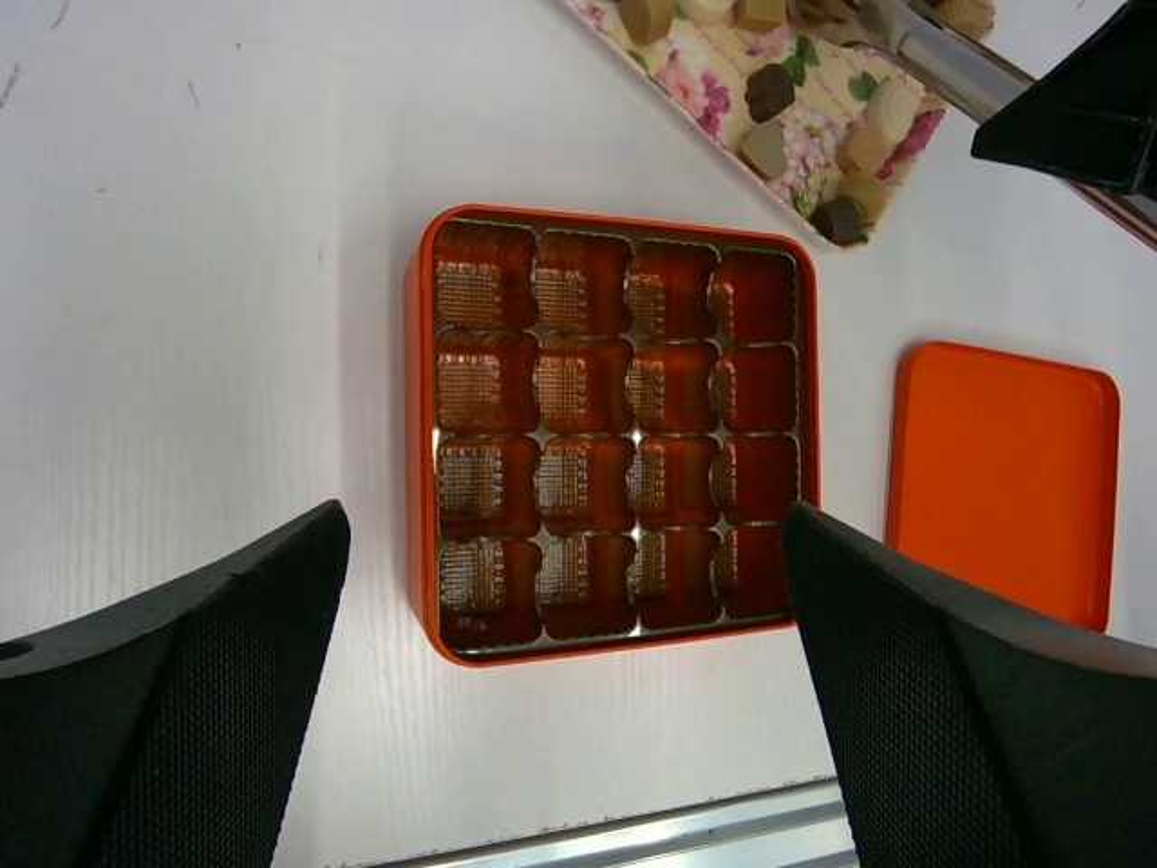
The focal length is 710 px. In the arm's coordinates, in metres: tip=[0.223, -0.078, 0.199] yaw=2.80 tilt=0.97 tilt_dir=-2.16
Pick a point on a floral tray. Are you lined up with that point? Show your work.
Floral tray: pixel (700, 67)
Spot straight below the gripper: (434, 500)
Gap right in the image ≈ 0.135 m
Gap up in the image ≈ 0.223 m
Image right, in the arm's axes = (cos(yaw), sin(yaw)) = (cos(2.80), sin(2.80)) = (-0.942, 0.335)
Image up, in the arm's axes = (-sin(yaw), cos(yaw)) = (-0.335, -0.942)
Move = gap right * image right + gap up * image up = 0.135 * (-0.942, 0.335) + 0.223 * (-0.335, -0.942) = (-0.202, -0.165) m
Goal = tip + move = (0.223, -0.078) + (-0.202, -0.165) = (0.021, -0.243) m
Distance to move = sqrt((-0.202)^2 + (-0.165)^2) = 0.261 m
Lined up (within 0.02 m)? 0.261 >= 0.02, so no
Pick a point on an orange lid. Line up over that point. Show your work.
Orange lid: pixel (1002, 498)
Spot straight below the gripper: (434, 500)
Gap right in the image ≈ 0.353 m
Gap up in the image ≈ -0.004 m
Image right, in the arm's axes = (cos(yaw), sin(yaw)) = (cos(2.80), sin(2.80)) = (-0.942, 0.335)
Image up, in the arm's axes = (-sin(yaw), cos(yaw)) = (-0.335, -0.942)
Move = gap right * image right + gap up * image up = 0.353 * (-0.942, 0.335) + (-0.004) * (-0.335, -0.942) = (-0.331, 0.122) m
Goal = tip + move = (0.223, -0.078) + (-0.331, 0.122) = (-0.108, 0.044) m
Distance to move = sqrt((-0.331)^2 + 0.122^2) = 0.353 m
Already lined up (within 0.02 m)? 0.353 >= 0.02, so no
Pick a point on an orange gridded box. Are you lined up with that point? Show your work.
Orange gridded box: pixel (611, 380)
Spot straight below the gripper: (434, 500)
Gap right in the image ≈ 0.079 m
Gap up in the image ≈ 0.055 m
Image right, in the arm's axes = (cos(yaw), sin(yaw)) = (cos(2.80), sin(2.80)) = (-0.942, 0.335)
Image up, in the arm's axes = (-sin(yaw), cos(yaw)) = (-0.335, -0.942)
Move = gap right * image right + gap up * image up = 0.079 * (-0.942, 0.335) + 0.055 * (-0.335, -0.942) = (-0.093, -0.025) m
Goal = tip + move = (0.223, -0.078) + (-0.093, -0.025) = (0.130, -0.103) m
Distance to move = sqrt((-0.093)^2 + (-0.025)^2) = 0.096 m
Lined up (within 0.02 m)? 0.096 >= 0.02, so no
